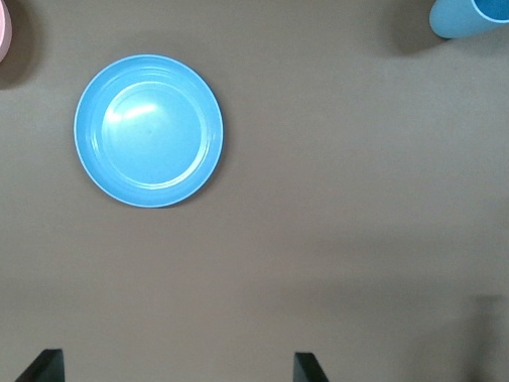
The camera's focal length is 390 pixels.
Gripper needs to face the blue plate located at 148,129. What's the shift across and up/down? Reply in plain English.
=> Correction is 0.066 m left and 0.138 m up.
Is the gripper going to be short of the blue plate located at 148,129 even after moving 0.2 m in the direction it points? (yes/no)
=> yes
